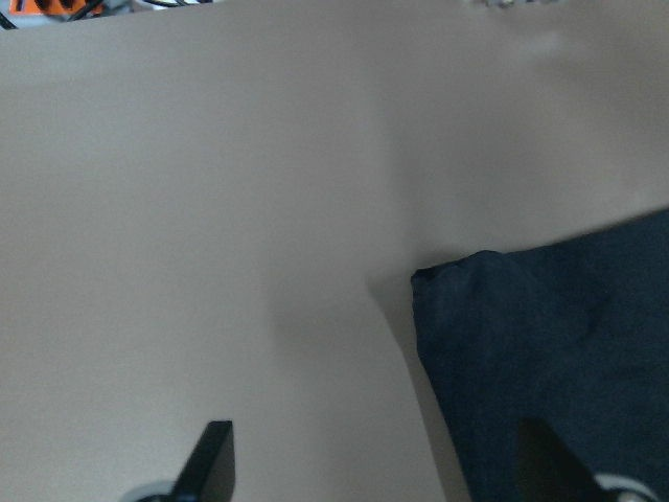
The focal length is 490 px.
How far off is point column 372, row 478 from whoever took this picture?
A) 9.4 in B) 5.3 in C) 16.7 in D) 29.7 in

A) 9.4 in

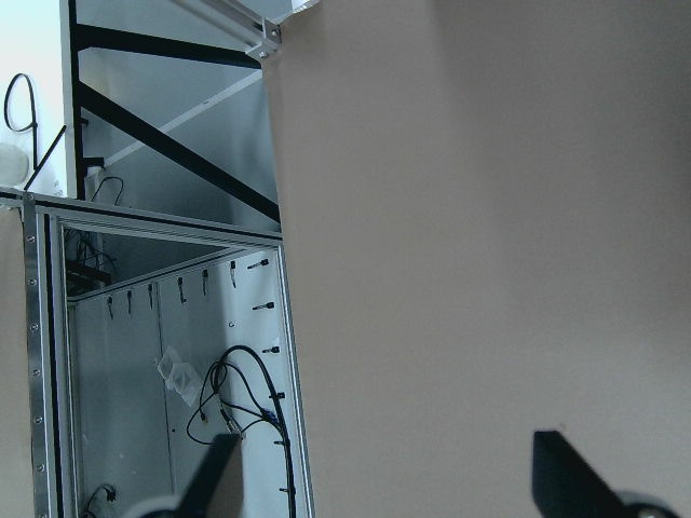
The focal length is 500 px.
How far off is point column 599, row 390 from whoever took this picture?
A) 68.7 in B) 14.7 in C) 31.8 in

B) 14.7 in

